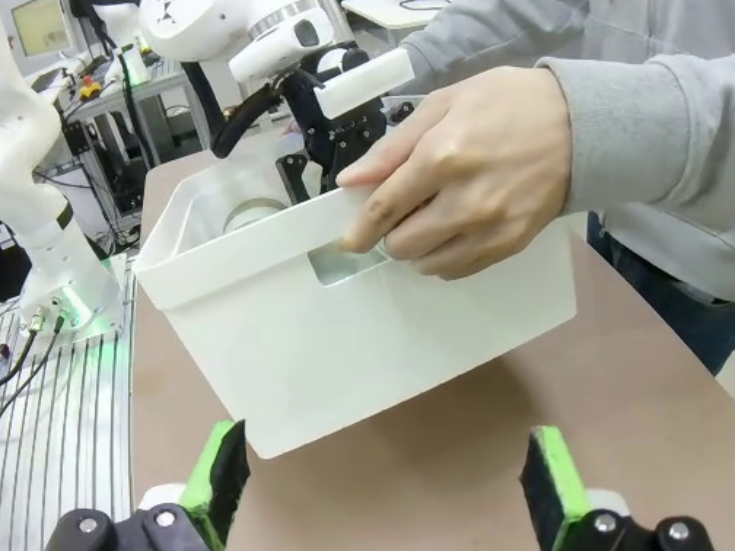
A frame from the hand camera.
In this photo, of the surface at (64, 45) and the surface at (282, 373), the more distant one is the surface at (64, 45).
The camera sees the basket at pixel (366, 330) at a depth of 13.6 in.
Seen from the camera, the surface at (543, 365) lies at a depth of 20.8 in.
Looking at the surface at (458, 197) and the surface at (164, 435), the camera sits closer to the surface at (458, 197).
